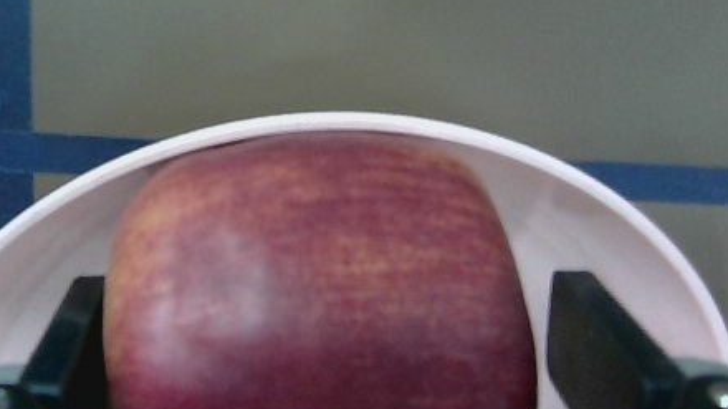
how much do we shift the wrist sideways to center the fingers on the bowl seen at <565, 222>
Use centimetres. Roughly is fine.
The off-center distance of the bowl seen at <565, 222> from the gripper centerline is 5 cm right.
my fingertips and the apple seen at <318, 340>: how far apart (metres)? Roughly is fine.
The apple seen at <318, 340> sits 0.05 m from the gripper's fingertips.
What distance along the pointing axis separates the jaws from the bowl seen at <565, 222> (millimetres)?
Moving straight along its axis, the tool tip reaches the level of the bowl seen at <565, 222> after 12 mm.
